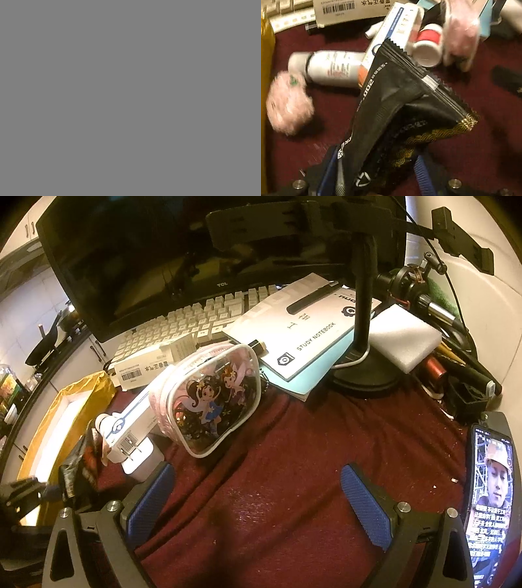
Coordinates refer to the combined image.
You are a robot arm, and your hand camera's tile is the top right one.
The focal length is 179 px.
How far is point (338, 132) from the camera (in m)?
0.159
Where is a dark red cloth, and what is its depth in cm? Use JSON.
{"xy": [479, 168], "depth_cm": 14.9}
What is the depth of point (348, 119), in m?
0.165
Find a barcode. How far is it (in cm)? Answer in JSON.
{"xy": [338, 8], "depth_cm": 18.4}
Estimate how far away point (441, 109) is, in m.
0.082
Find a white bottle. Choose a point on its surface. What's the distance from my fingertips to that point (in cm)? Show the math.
Where the fingertips would meet: at (377, 149), depth ≈ 13.1 cm
White bottle: at (331, 68), depth ≈ 15.8 cm
Forward = object depth - fingertip depth = 15.8 - 13.1 = 2.7 cm
Right of the fingertips ≈ -4.2 cm
Down from the fingertips ≈ -6.6 cm
Distance = sqrt(forward^2 + right^2 + down^2) = sqrt(2.7^2 + (-4.2)^2 + (-6.6)^2) = 8.3 cm
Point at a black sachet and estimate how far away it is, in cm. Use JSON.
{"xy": [400, 115], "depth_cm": 8.6}
